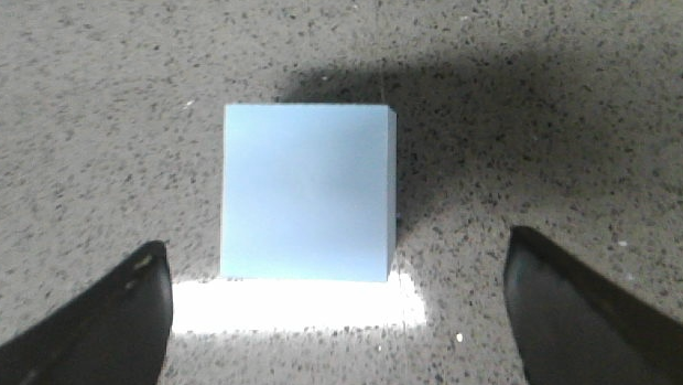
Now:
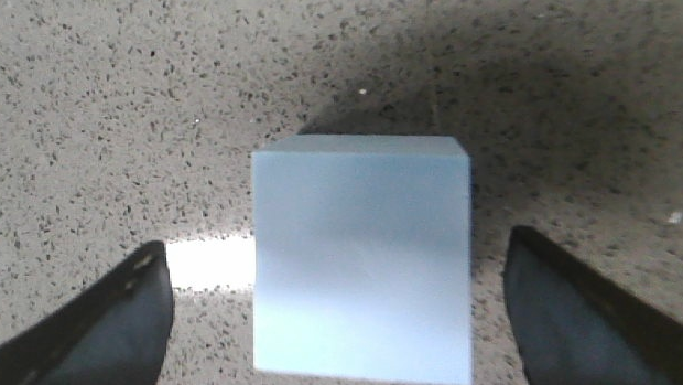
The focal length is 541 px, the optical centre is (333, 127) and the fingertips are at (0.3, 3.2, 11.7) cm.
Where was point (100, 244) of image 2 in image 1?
[104, 207]
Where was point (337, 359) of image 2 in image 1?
[282, 263]
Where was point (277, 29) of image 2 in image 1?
[257, 27]
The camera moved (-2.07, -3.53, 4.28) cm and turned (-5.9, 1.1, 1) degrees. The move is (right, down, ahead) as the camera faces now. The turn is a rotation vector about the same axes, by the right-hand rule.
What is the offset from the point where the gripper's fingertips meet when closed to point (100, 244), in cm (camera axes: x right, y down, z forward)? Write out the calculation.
Match in image 1: (104, 207)
Lens distortion: small
Corrected for the turn = (104, 207) rotated by (5.9, -1.1, -1) degrees = (95, 155)
Shift in y = 155 − 244 = -89 px
Pixels from centre = 155 − 127 = 28 px
Depth = (focal length × move down − pixels from centre × move ahead) / shift = (541 × (-3.53) − 28 × 4.28) / (-89) = (-1909.73 − 119.84) / (-89) = -2029.57 / (-89) = 22.8 cm
Right of the camera = (x − centre x) × depth / focal length = (100 − 333) × 22.8 / 541 = -9.8 cm
Down from the camera = (y − centre y) × depth / focal length = (244 − 127) × 22.8 / 541 = 4.9 cm
Offset = (right, down, depth) − fingertips = (-9.8, 4.9, 22.8) − (0.3, 3.2, 11.7) = (-10.1, 1.7, 11.1) cm
Between the fingers? no
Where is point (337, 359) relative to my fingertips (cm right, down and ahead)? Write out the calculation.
Match in image 1: (282, 263)
Lens distortion: small
Corrected for the turn = (282, 263) rotated by (5.9, -1.1, -1) degrees = (274, 206)
Shift in y = 206 − 359 = -153 px
Pixels from centre = 206 − 127 = 79 px
Depth = (focal length × move down − pixels from centre × move ahead) / shift = (541 × (-3.53) − 79 × 4.28) / (-153) = (-1909.73 − 338.12) / (-153) = -2247.85 / (-153) = 14.7 cm
Right of the camera = (x − centre x) × depth / focal length = (337 − 333) × 14.7 / 541 = 0.1 cm
Down from the camera = (y − centre y) × depth / focal length = (359 − 127) × 14.7 / 541 = 6.3 cm
Offset = (right, down, depth) − fingertips = (0.1, 6.3, 14.7) − (0.3, 3.2, 11.7) = (-0.2, 3.1, 3.0) cm
Between the fingers? no
